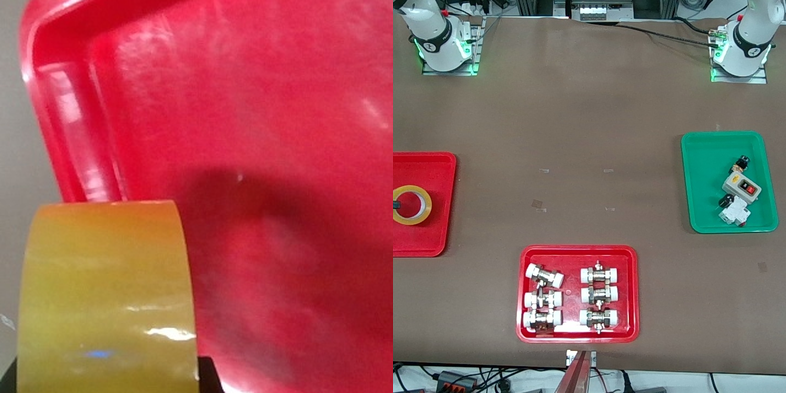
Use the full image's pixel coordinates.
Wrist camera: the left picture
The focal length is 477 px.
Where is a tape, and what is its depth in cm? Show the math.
Location: (104, 341)
Edge pixels: (17, 350), (196, 350)
Span in pixels = 196 − 17 = 179 px
Actual span ≈ 4.7 cm
Depth = focal length × actual span ÷ span in pixels = 477 × 4.7 ÷ 179 = 12.5 cm
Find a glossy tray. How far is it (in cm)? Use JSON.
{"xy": [344, 156], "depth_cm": 17.3}
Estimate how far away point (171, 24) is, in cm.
20.8
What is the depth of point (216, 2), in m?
0.187
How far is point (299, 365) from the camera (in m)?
0.229
